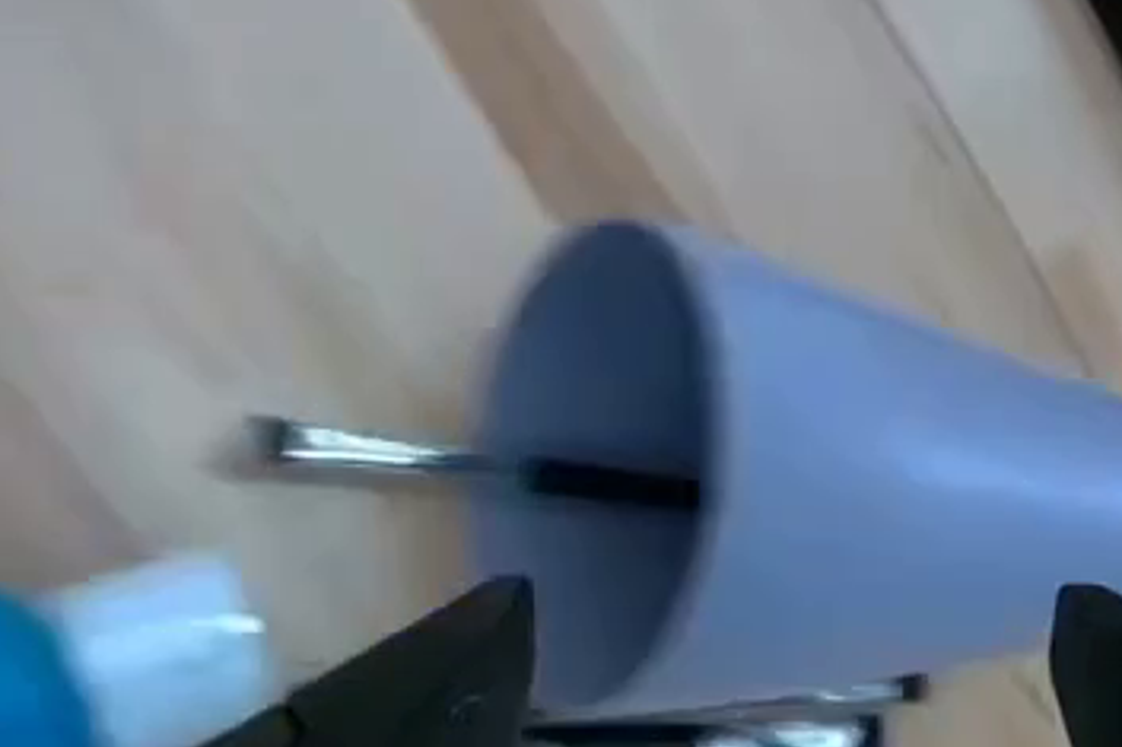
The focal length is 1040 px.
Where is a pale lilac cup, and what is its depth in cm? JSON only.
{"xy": [936, 478], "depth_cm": 15.4}
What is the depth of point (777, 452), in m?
0.133
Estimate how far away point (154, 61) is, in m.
0.173
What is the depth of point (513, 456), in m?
0.186
